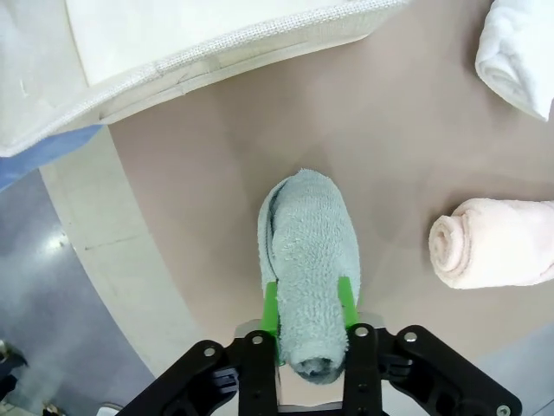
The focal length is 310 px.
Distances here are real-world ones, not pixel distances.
The estimated distance from point (499, 231) to point (173, 17) is 33.9 cm.
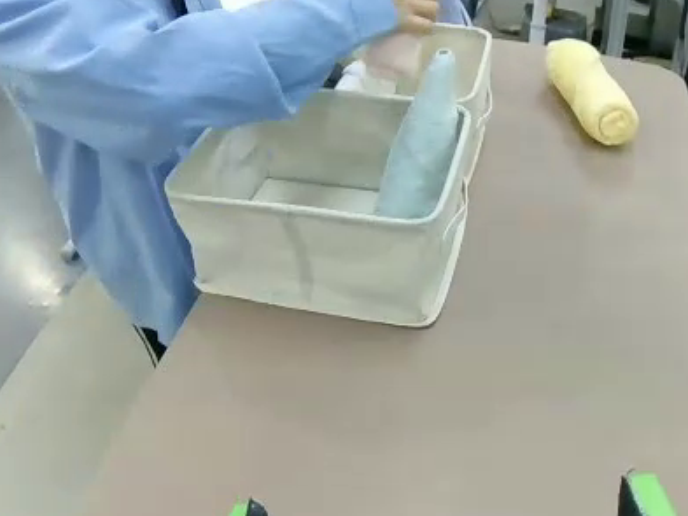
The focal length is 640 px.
The estimated distance from point (450, 107) to point (112, 333) is 149.8 cm.
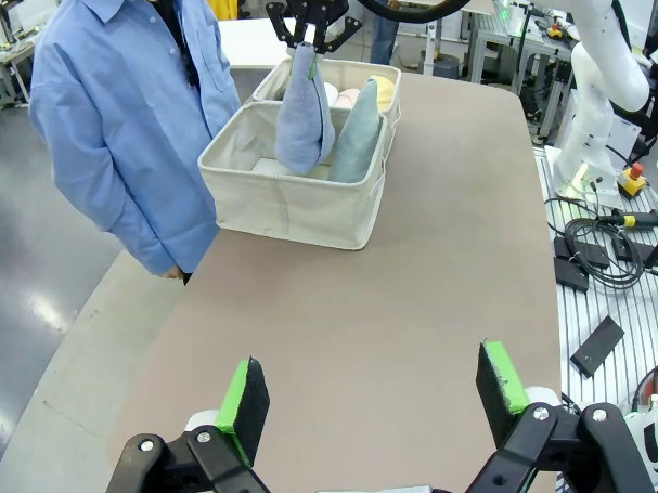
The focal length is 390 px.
The estimated distance from point (552, 21) to point (590, 170) is 194.5 cm.
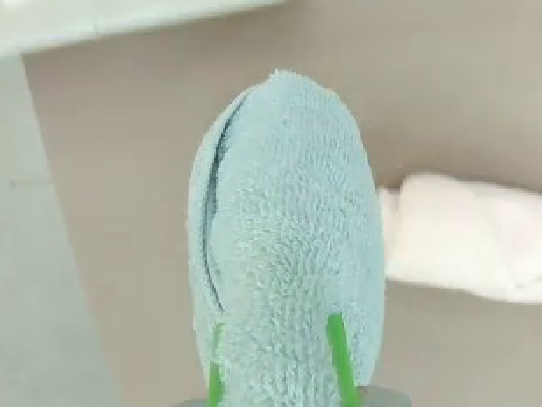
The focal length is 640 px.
The estimated distance from point (463, 14) to point (109, 285) is 40.1 cm.
